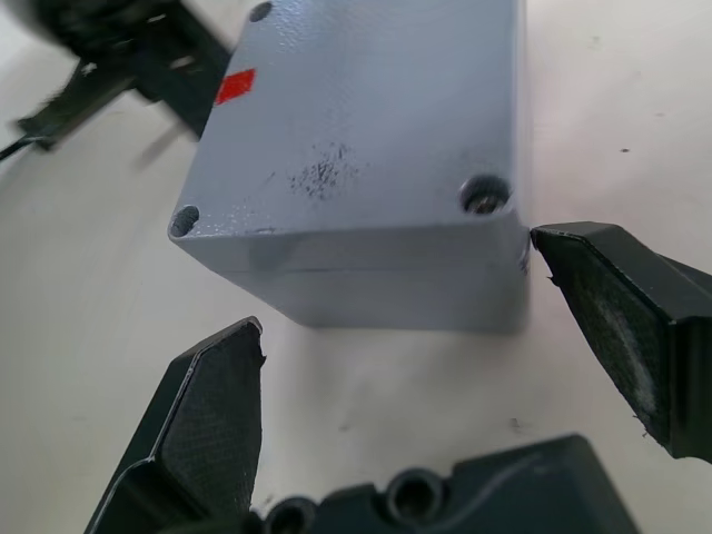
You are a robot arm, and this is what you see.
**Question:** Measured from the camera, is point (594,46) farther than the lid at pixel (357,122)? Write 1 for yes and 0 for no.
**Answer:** 1

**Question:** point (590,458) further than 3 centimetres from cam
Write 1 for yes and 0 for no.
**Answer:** 1

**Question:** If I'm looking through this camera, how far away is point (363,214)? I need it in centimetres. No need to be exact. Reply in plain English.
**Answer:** Looking through the camera, point (363,214) is about 8 centimetres away.

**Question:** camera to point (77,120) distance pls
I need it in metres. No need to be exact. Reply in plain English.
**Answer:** The camera sees point (77,120) at a depth of 0.15 metres.

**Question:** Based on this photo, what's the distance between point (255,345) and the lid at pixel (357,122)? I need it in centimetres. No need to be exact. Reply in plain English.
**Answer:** The lid at pixel (357,122) lies at a distance from point (255,345) of about 6 centimetres.

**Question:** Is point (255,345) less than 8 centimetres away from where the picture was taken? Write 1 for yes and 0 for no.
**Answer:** 0

